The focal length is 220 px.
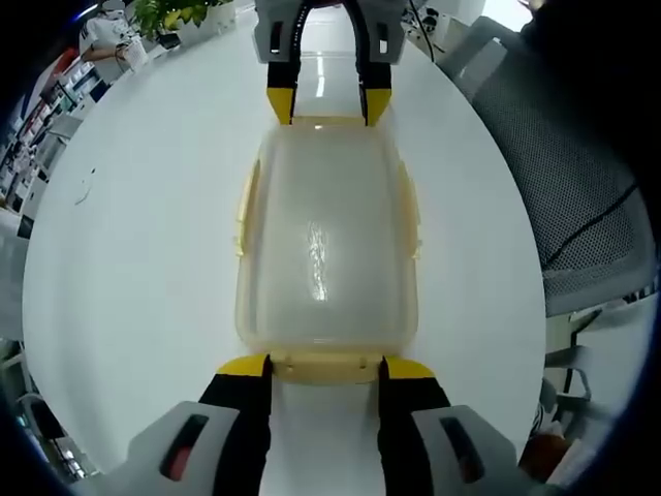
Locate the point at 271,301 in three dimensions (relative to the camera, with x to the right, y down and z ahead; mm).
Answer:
(-35, 28, 130)

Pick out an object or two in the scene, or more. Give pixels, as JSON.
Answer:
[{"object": "round white table", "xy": [134, 207]}, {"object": "grey mesh chair", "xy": [563, 155]}, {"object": "clear plastic container", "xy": [325, 238]}]

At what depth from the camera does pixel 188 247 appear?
14.2 cm

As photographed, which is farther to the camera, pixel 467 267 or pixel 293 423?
pixel 467 267

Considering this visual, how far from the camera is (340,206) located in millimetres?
147

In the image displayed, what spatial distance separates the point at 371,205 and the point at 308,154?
6.5 centimetres

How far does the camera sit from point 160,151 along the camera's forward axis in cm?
17.3

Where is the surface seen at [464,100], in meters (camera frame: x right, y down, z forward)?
(0.194, -0.218, 0.204)

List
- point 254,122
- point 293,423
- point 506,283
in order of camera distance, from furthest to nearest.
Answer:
1. point 254,122
2. point 506,283
3. point 293,423

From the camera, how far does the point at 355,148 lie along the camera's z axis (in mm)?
162

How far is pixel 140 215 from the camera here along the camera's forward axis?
0.494 ft

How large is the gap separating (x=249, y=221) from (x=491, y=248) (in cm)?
18.9

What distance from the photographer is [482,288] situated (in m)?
0.13

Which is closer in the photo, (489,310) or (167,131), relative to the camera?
(489,310)

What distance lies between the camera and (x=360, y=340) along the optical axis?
0.12m

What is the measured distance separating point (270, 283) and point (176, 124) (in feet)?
0.79

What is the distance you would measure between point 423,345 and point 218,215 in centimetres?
17.2

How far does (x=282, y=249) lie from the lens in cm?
13.9
